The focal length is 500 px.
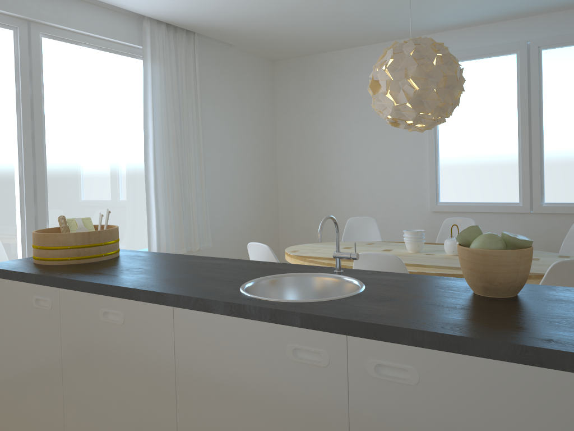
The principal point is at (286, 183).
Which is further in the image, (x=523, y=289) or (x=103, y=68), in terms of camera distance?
(x=103, y=68)

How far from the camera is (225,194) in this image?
17.3ft

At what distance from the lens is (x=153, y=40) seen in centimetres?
439

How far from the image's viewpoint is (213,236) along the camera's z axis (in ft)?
16.7

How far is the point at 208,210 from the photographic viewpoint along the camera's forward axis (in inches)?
198

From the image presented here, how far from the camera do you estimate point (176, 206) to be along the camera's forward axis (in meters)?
4.49

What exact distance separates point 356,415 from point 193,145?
3.79 meters

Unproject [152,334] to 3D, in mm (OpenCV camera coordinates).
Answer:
(-436, 487, 1612)

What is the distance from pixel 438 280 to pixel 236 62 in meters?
4.28

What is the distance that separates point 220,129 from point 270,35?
1.09 meters

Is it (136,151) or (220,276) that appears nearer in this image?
(220,276)

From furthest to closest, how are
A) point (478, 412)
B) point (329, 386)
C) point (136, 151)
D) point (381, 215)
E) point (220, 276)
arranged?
point (381, 215), point (136, 151), point (220, 276), point (329, 386), point (478, 412)

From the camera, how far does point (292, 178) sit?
19.7 feet

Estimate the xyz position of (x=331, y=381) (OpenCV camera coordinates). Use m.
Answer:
(0.11, 0.50, 1.27)

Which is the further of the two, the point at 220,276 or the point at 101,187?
the point at 101,187

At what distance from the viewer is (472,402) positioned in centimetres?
108

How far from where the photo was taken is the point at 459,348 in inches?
42.9

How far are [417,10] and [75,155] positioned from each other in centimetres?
309

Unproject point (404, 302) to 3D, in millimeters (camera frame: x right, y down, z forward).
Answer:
(327, 329, 1382)

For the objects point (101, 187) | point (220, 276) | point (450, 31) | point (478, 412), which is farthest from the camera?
point (450, 31)

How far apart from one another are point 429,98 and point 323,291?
1835mm

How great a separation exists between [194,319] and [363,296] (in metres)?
0.52

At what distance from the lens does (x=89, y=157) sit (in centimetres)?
398
